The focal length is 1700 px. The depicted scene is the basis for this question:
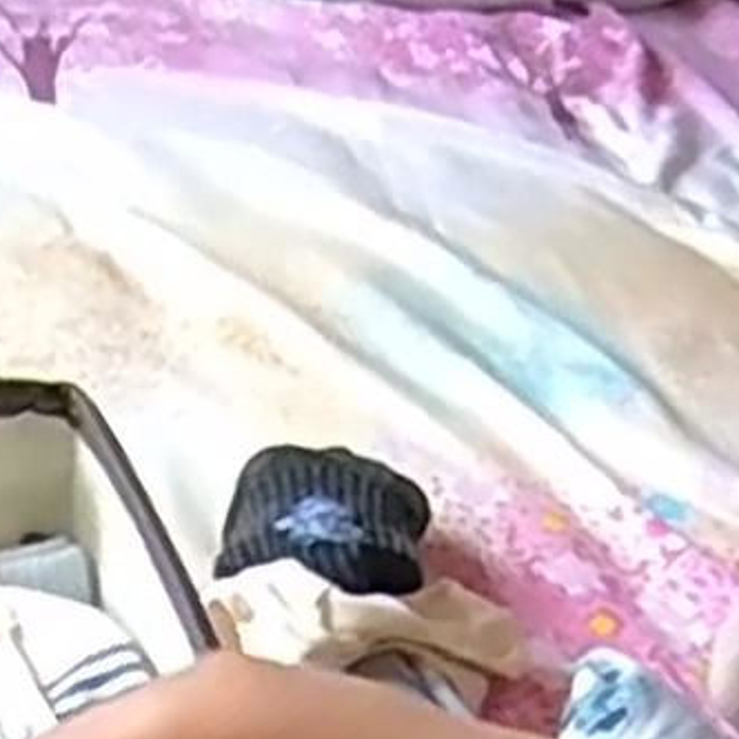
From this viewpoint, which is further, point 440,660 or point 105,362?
point 105,362

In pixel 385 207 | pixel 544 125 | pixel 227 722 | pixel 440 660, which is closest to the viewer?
pixel 227 722

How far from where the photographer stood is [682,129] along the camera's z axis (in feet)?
3.23

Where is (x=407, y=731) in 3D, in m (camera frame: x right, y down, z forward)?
(0.004, 0.041, 0.198)

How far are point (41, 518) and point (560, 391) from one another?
13.92 inches

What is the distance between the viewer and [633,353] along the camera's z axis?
0.76 metres

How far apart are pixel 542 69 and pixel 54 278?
414 millimetres

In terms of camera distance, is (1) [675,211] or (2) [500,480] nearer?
(2) [500,480]

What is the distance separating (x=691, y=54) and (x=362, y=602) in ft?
2.35

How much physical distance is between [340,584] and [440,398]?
19.7 centimetres

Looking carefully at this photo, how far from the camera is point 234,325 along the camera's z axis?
73.6 cm

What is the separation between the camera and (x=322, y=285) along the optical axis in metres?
0.78

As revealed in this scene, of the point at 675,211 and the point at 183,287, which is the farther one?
the point at 675,211

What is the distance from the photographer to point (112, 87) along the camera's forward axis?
37.00 inches

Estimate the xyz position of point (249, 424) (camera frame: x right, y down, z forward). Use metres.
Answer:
(-0.047, 0.022, 0.677)

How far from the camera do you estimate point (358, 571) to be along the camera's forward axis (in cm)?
51.9

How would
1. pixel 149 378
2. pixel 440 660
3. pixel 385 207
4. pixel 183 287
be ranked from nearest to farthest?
pixel 440 660 → pixel 149 378 → pixel 183 287 → pixel 385 207

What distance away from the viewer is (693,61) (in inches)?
43.63

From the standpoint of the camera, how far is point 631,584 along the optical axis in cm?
63.0

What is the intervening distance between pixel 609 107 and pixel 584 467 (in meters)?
0.39

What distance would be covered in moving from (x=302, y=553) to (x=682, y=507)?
0.20 m

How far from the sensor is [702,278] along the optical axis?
2.738 feet

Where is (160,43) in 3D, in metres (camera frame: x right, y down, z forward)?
(-0.127, -0.197, 1.016)
